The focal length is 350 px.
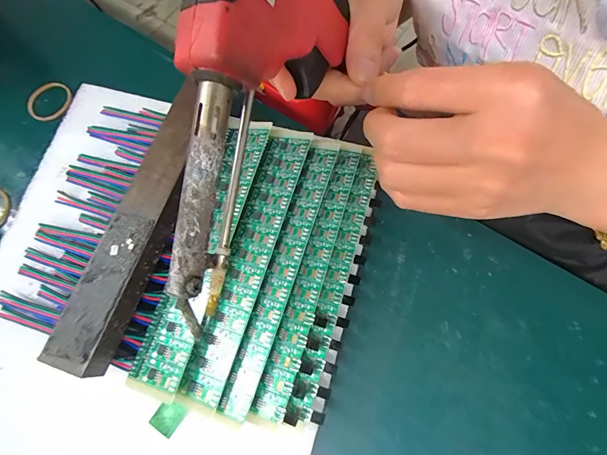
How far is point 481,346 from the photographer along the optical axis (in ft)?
0.63

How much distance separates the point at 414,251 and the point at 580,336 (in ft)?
0.34

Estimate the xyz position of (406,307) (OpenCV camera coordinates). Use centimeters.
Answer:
(6.2, 4.7, 20.2)

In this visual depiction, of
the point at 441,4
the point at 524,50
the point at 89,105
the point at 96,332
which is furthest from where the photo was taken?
the point at 89,105

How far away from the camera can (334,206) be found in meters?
0.21

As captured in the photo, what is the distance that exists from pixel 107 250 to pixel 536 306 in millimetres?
246

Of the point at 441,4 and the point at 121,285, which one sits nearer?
the point at 121,285

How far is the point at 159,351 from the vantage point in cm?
18.8

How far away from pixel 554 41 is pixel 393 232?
139 millimetres

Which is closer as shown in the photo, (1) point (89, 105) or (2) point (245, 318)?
(2) point (245, 318)

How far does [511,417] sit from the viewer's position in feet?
0.59

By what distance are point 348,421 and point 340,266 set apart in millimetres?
84

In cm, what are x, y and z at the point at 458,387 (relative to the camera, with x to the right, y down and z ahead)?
(8.7, 8.9, 18.8)

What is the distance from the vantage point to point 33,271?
22.4 centimetres

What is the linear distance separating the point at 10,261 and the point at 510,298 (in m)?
0.31

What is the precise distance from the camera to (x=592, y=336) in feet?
0.61

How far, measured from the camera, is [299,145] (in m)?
0.22

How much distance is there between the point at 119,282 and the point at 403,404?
0.549 ft

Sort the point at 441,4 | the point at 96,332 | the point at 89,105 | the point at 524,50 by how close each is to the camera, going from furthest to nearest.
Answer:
1. the point at 89,105
2. the point at 441,4
3. the point at 524,50
4. the point at 96,332

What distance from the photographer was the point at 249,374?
18.0cm

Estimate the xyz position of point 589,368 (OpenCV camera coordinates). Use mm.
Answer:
(158, 78, 181)

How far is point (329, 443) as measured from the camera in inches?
7.29

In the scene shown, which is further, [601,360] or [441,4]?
[441,4]
